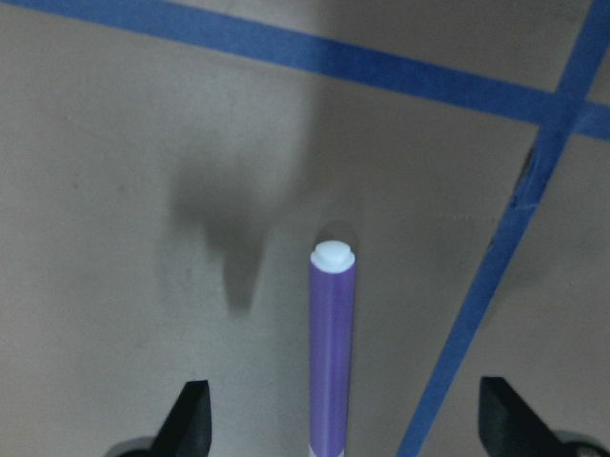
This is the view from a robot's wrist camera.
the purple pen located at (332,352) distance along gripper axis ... 1 centimetre
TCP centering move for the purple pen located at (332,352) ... 0 centimetres to the left and 1 centimetre up
